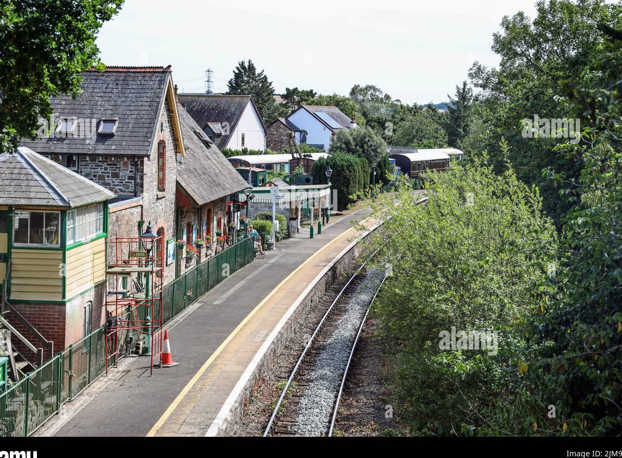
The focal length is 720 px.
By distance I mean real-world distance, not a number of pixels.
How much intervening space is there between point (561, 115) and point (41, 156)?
18513 millimetres

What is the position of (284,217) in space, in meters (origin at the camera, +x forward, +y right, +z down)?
(41.18, -1.53, -0.67)

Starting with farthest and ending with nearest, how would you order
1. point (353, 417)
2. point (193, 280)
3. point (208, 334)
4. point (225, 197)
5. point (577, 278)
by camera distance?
point (225, 197) > point (193, 280) > point (208, 334) > point (353, 417) > point (577, 278)

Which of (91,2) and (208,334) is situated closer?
(91,2)

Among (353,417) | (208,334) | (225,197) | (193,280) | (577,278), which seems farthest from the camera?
(225,197)

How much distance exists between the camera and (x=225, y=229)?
34484mm

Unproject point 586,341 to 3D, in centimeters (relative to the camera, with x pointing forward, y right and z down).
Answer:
(784, 301, 123)

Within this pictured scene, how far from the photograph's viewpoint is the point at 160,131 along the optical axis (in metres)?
24.5

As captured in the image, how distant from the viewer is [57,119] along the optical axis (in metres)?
24.0

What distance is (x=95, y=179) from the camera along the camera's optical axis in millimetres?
23447

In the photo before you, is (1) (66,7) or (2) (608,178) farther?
(1) (66,7)

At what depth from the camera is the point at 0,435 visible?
38.1 ft

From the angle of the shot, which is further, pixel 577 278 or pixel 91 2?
pixel 91 2

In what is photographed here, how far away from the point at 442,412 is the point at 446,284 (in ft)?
10.9

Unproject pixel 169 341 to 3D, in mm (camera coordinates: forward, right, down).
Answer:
(20016, -3946, 3149)

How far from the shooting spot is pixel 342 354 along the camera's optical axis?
70.8ft

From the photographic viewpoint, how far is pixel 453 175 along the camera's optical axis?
2362cm

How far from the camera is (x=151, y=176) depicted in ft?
78.1

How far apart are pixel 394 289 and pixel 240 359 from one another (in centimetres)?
438

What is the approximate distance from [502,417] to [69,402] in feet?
30.5

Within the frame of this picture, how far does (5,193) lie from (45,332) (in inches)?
127

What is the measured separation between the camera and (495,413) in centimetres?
1241

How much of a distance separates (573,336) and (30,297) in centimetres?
1206
